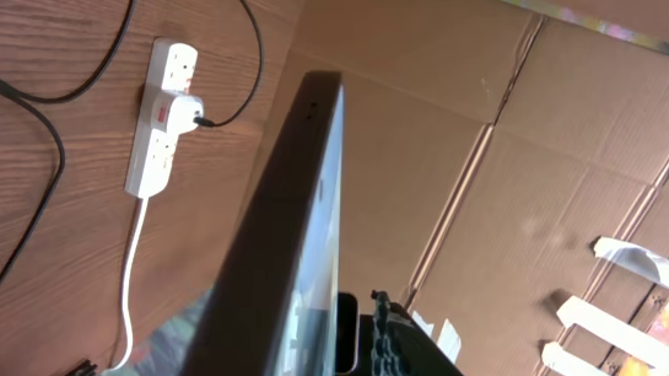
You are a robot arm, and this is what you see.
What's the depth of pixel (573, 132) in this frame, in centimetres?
74.4cm

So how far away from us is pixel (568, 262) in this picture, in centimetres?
78.5cm

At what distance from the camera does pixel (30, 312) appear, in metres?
0.457m

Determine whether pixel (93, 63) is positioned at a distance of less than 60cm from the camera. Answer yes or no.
Yes

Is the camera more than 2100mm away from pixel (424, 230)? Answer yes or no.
No

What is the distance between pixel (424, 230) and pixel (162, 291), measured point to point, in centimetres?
53.1cm

